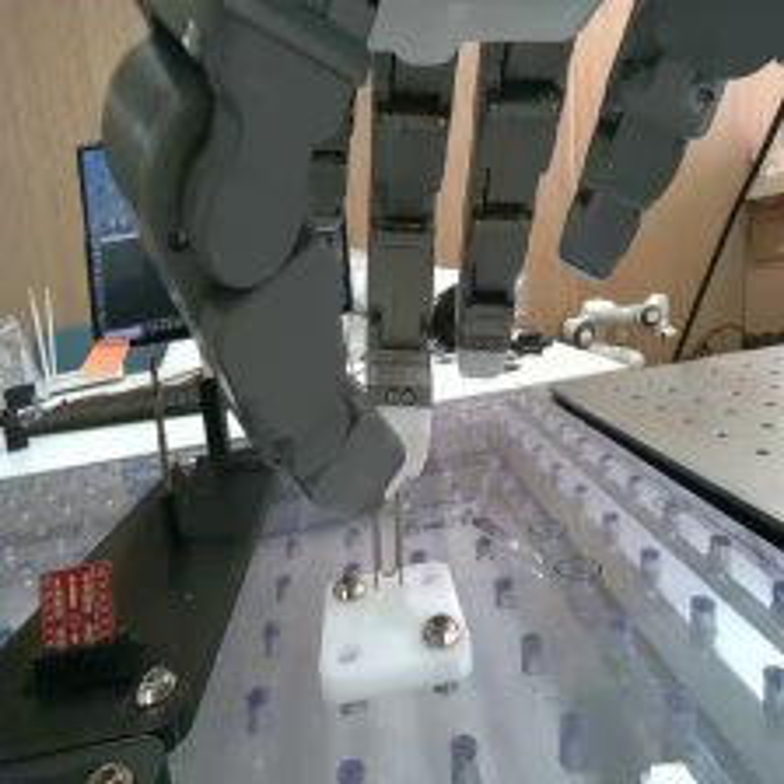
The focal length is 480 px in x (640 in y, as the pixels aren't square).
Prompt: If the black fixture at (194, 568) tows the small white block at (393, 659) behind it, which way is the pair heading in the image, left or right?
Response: left

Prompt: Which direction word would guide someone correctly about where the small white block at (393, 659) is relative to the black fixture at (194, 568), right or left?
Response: right

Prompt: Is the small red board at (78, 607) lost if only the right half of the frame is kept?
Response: yes

